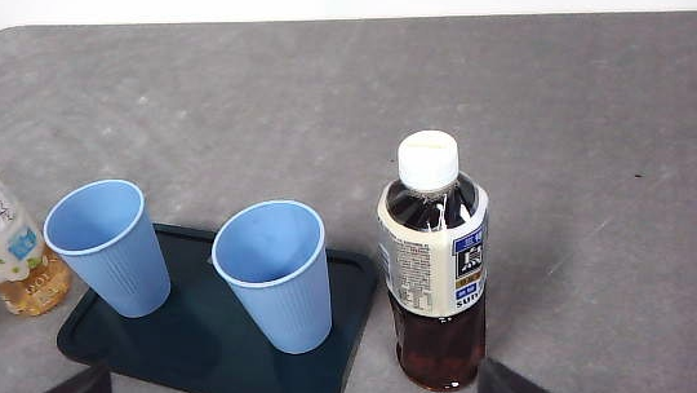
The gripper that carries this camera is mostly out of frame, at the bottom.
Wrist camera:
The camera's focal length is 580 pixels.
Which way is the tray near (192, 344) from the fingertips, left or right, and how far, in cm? left by 9 cm
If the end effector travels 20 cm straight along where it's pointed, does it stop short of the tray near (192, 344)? yep
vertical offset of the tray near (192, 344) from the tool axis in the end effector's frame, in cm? down by 19 cm
